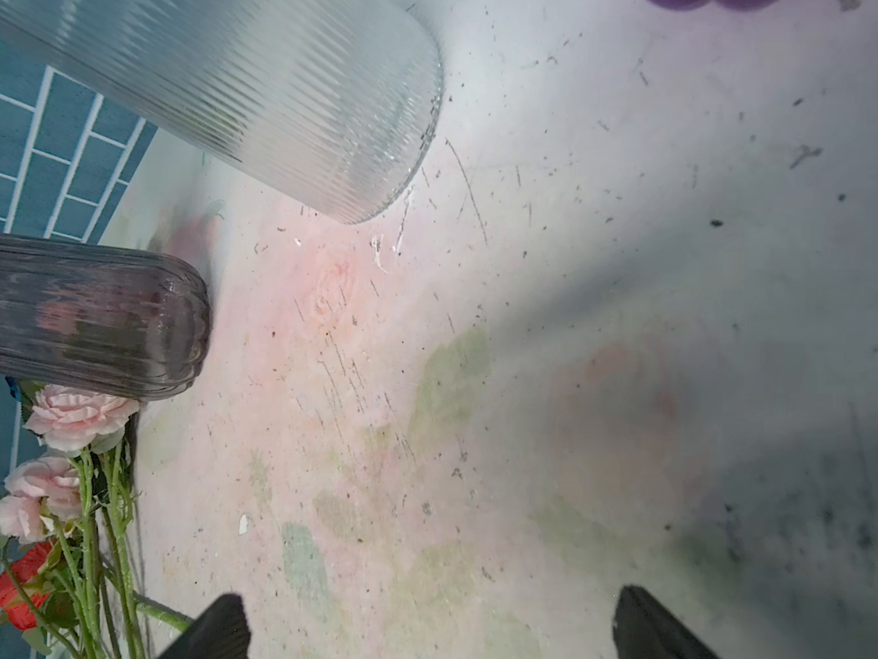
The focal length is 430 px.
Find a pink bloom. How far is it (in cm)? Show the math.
Location: (43, 479)
Edges: (19, 466), (80, 497)
Size in pixels = √((80 - 19)² + (497 - 466)²) = 68 px
Physical size ≈ 5.8 cm
Distance = focal length × physical size / size in pixels = 430 × 5.8 / 68 = 36.7 cm
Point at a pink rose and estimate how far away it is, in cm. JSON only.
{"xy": [73, 417], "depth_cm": 35.4}
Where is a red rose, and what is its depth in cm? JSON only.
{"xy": [26, 567], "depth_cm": 45.1}
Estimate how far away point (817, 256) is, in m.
0.10
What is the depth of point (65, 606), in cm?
42.6
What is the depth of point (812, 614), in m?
0.09
